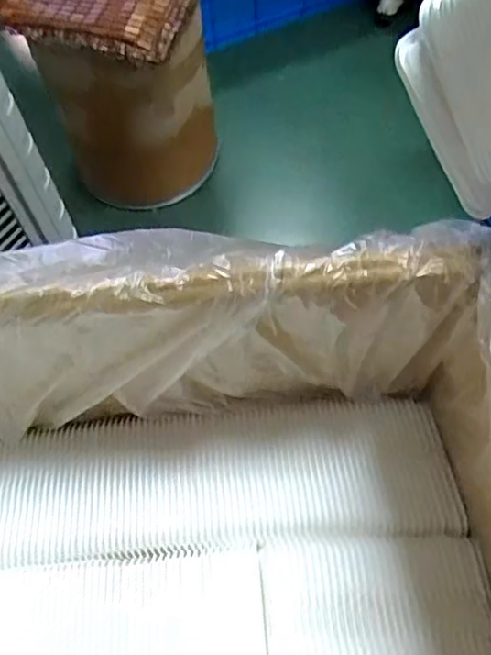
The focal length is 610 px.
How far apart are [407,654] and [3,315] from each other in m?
0.353

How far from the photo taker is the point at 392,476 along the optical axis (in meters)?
0.489

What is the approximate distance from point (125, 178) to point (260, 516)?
132.3cm

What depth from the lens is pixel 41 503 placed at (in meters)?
0.497

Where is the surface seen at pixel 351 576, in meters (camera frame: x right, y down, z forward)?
(0.078, 0.184, 0.459)

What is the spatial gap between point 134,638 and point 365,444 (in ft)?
0.747

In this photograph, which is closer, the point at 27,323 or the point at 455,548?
the point at 27,323

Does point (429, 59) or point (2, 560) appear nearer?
point (429, 59)

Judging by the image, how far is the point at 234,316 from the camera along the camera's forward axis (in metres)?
0.348

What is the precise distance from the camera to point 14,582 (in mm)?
479

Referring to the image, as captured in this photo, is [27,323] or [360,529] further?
[360,529]

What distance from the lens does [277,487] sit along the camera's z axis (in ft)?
1.595

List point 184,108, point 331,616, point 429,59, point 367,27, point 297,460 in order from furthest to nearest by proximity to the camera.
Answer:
point 367,27 > point 184,108 > point 297,460 > point 331,616 > point 429,59

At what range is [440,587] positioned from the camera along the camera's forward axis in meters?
0.454

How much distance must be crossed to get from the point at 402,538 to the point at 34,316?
0.315m

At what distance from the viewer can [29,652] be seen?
46.0 cm

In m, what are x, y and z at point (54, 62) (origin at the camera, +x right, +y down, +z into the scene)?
(-0.425, -0.588, 1.343)

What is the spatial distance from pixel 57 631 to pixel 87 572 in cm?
4.5

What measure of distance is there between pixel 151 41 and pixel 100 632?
3.528ft

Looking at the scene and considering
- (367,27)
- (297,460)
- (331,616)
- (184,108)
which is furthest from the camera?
(367,27)

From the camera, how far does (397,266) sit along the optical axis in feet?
1.139

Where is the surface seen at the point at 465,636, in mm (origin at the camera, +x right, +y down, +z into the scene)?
(155, 217, 440)

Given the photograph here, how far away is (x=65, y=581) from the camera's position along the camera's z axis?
48.0cm
